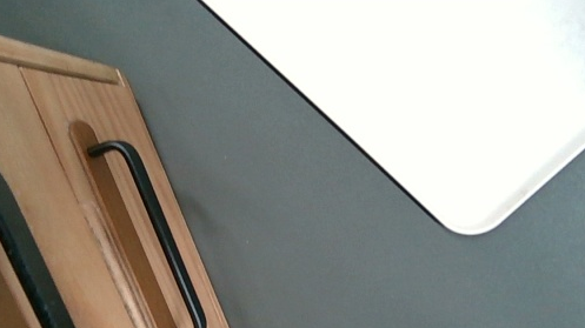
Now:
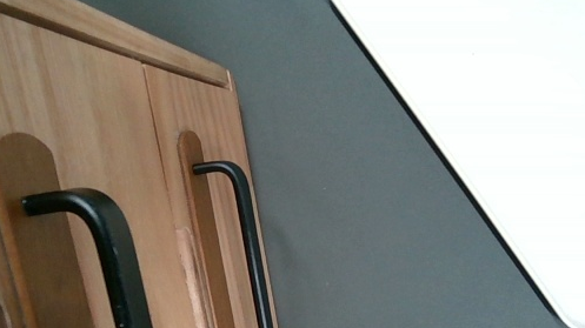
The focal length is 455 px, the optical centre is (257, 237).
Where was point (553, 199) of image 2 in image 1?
[414, 124]
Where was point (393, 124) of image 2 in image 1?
[269, 87]
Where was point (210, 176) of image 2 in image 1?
[108, 158]
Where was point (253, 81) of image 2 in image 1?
[142, 74]
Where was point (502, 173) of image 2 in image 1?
[367, 111]
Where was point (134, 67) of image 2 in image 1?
[11, 70]
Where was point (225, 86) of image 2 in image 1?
[115, 83]
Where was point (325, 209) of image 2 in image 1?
[230, 175]
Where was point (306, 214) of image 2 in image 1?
[215, 183]
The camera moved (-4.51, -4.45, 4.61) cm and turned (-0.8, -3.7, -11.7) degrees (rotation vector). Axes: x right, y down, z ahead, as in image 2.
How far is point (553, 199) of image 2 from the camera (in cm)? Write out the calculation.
Match in image 1: (414, 124)
Lens distortion: small
With the camera's turn undone = (414, 124) rotated by (0.8, 3.7, 11.7) degrees = (469, 152)
Disparity in x = 469 − 553 = -84 px
Pixels from centre = 469 − 257 = 212 px
Depth = (focal length × move right − pixels from centre × move ahead) ÷ disparity = (455 × (-4.51) − 212 × 4.61) ÷ (-84) = (-2052.05 − 977.32) ÷ (-84) = -3029.37 ÷ (-84) = 36.1 cm
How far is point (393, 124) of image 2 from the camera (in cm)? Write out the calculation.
Match in image 1: (269, 87)
Lens distortion: small
With the camera's turn undone = (269, 87) rotated by (0.8, 3.7, 11.7) degrees = (330, 88)
Disparity in x = 330 − 393 = -63 px
Pixels from centre = 330 − 257 = 73 px
Depth = (focal length × move right − pixels from centre × move ahead) ÷ disparity = (455 × (-4.51) − 73 × 4.61) ÷ (-63) = (-2052.05 − 336.53) ÷ (-63) = -2388.58 ÷ (-63) = 37.9 cm
